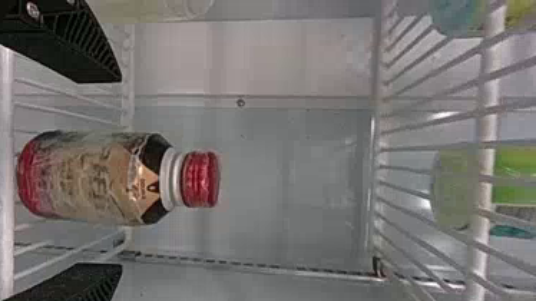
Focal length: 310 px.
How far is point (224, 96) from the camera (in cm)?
36.1
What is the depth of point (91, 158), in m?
0.19
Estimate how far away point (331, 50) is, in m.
0.34
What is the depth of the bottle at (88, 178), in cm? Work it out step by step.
Physical span: about 13.1 cm
Endpoints: (17, 176), (218, 182)
Span in the image = sqrt((218 - 17)^2 + (182 - 176)^2) = 201 px
Distance = focal length * physical span / span in the image = 310 * 13.1 / 201 = 20.2 cm
